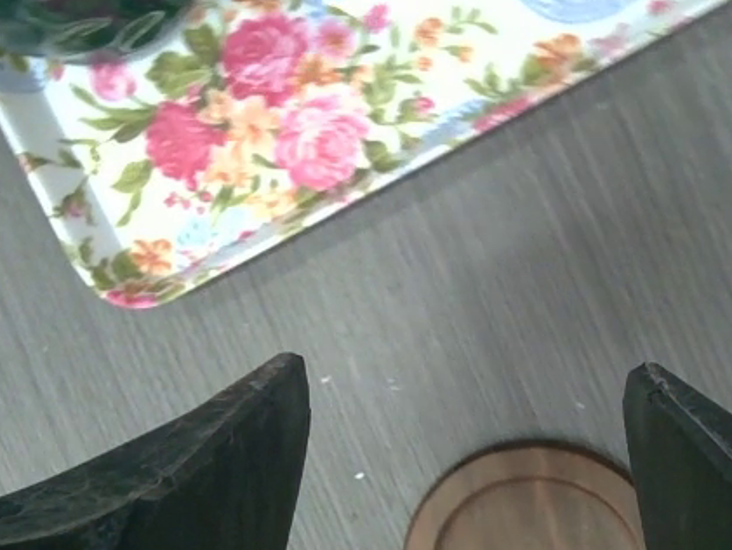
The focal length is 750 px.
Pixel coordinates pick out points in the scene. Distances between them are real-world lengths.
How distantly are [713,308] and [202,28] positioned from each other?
191 millimetres

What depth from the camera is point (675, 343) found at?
0.23 metres

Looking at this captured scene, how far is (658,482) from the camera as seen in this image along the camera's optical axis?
11.5 cm

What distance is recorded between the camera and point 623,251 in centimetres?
23.2

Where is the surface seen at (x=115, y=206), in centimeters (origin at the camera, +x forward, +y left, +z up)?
(27.3, 8.4, 2.3)

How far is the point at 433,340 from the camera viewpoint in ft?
0.82

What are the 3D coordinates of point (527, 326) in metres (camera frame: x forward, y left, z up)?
(0.241, -0.053, -0.017)

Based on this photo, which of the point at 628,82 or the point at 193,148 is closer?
the point at 628,82

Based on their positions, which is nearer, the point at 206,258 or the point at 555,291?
the point at 555,291

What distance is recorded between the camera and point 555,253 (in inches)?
9.37

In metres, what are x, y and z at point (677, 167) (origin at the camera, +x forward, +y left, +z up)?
(0.227, -0.099, 0.034)

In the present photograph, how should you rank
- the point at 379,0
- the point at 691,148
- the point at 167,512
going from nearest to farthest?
the point at 167,512 → the point at 691,148 → the point at 379,0

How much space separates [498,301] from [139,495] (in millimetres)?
173

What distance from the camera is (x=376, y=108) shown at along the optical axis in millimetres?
248

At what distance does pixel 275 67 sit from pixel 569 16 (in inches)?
3.82

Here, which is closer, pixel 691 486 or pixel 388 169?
pixel 691 486

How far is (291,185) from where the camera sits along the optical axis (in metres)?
0.26

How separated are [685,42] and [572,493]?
0.15 metres

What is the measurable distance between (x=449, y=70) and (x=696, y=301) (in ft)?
0.36

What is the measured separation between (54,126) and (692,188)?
21.5cm

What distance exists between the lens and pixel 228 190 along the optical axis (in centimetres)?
26.2

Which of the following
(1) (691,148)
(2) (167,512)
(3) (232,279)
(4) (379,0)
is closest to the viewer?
(2) (167,512)

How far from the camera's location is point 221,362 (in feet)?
0.88
